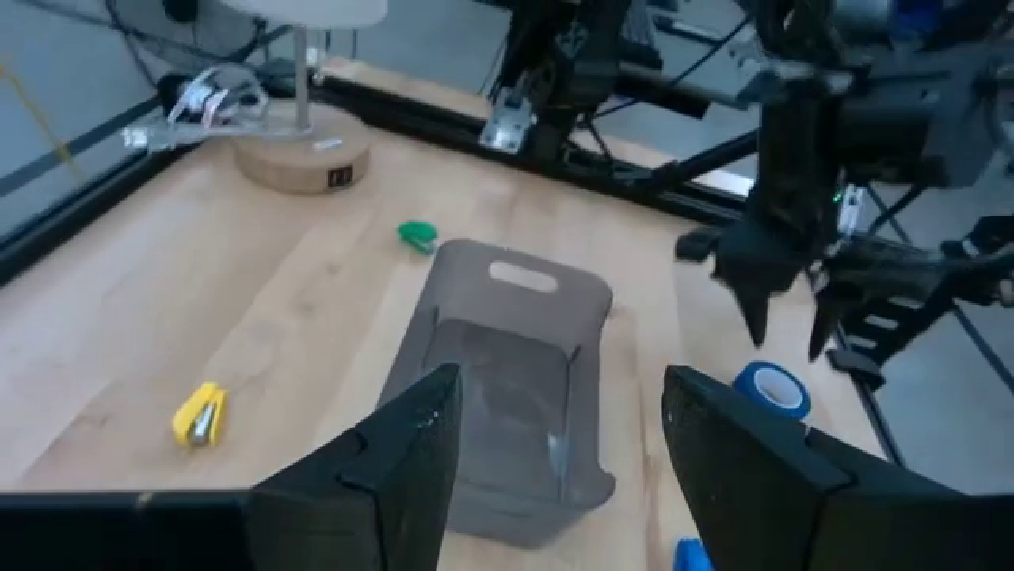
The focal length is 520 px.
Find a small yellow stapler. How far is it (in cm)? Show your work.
Pixel: (198, 414)
Endpoints: (193, 446), (202, 384)
Apparent size = √((202 − 193)² + (446 − 384)²) = 63 px
True size ≈ 3.8 cm
Distance = focal length × true size / apparent size = 520 × 3.8 / 63 = 31.4 cm
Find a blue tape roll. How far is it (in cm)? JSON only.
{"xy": [769, 386], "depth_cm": 44.8}
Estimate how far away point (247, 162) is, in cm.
50.8
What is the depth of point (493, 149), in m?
0.655
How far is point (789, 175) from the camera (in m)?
0.360
